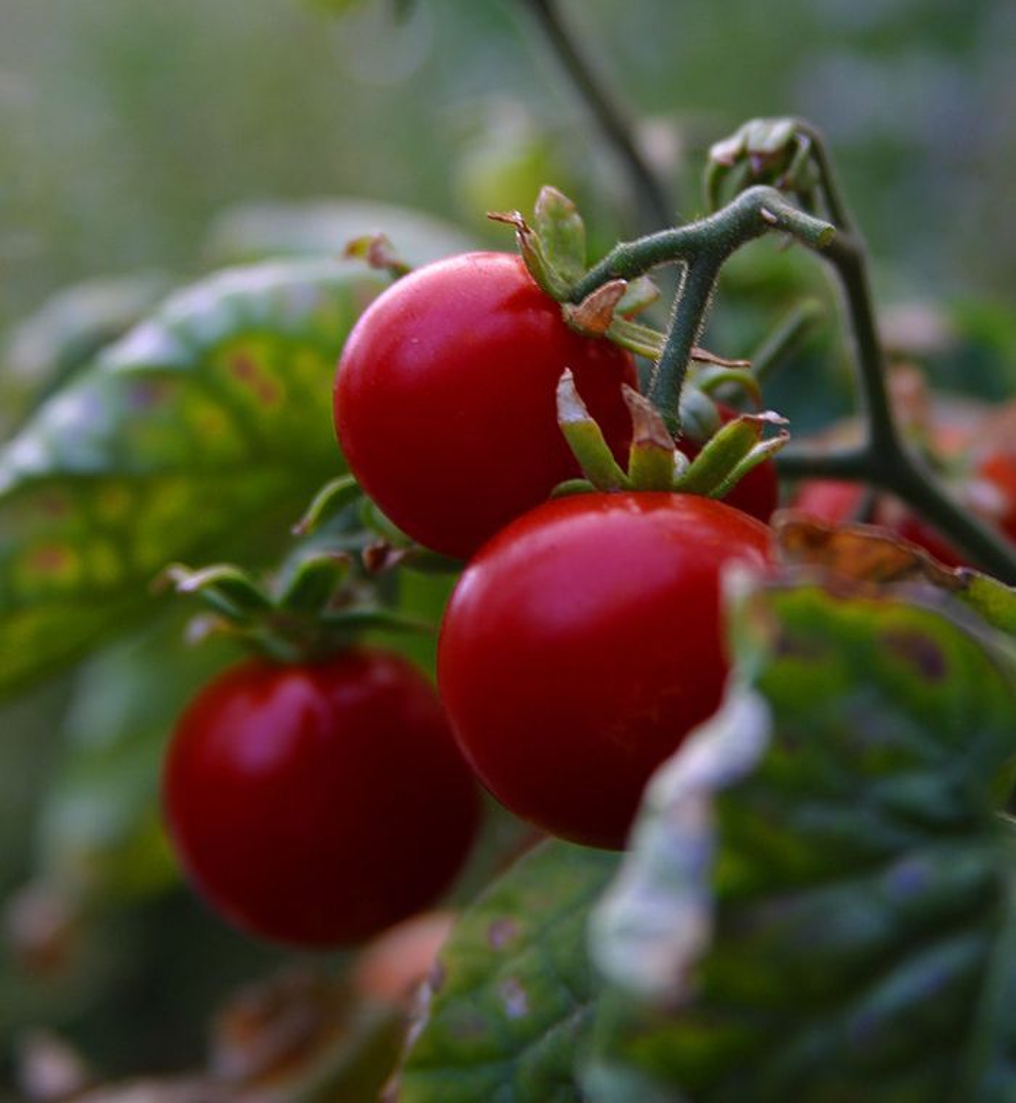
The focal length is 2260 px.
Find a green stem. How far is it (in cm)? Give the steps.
Location: (709, 237)
Opposite edges: (572, 289), (828, 222)
Span in pixels = √((828 − 572)² + (289 − 222)²) = 265 px
Real span ≈ 2.2 cm
Depth = focal length × real span / span in pixels = 2260 × 2.2 / 265 = 18.8 cm
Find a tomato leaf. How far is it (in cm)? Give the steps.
Location: (513, 987)
Opposite edges: (463, 1100), (576, 848)
Span in pixels = √((576 − 463)² + (1100 − 848)²) = 276 px
Real span ≈ 2.5 cm
Depth = focal length × real span / span in pixels = 2260 × 2.5 / 276 = 20.5 cm
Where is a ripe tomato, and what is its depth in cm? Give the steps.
Location: (590, 652)
Opposite edges: (508, 806), (674, 495)
Span in pixels = √((674 − 508)² + (806 − 495)²) = 353 px
Real span ≈ 2.7 cm
Depth = focal length × real span / span in pixels = 2260 × 2.7 / 353 = 17.3 cm
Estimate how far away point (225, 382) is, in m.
0.251
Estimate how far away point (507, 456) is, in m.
0.188
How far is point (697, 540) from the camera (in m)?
0.175
